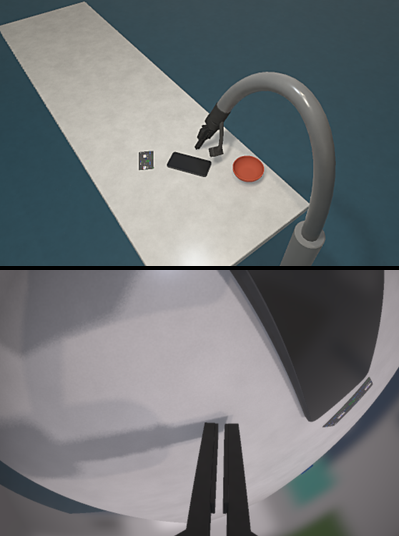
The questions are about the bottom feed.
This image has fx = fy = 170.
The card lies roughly 17.1 centimeters from the fingertips.
